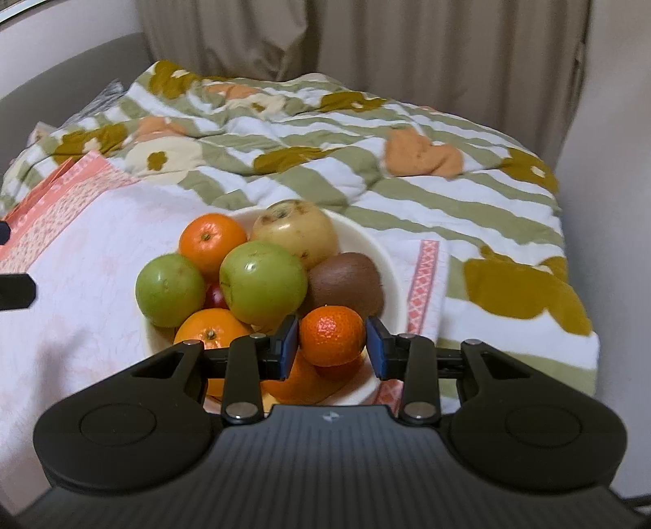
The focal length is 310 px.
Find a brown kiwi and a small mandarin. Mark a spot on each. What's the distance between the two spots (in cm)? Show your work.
Brown kiwi: pixel (346, 283), depth ≈ 20.1 cm
Small mandarin: pixel (332, 336), depth ≈ 12.8 cm
Offset in the image plane ≈ 1.8 cm
Depth offset = 20.1 - 12.8 = 7.3 cm
Straight-line distance = √(offset in the image plane² + depth offset²) = √(1.8² + 7.3²) = 7.5 cm
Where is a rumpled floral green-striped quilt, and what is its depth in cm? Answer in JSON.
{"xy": [407, 163], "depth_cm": 71.5}
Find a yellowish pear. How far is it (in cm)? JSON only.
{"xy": [295, 232], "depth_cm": 21.7}
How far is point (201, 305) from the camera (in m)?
0.196
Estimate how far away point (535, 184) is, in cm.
69.1
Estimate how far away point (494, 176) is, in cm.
70.8
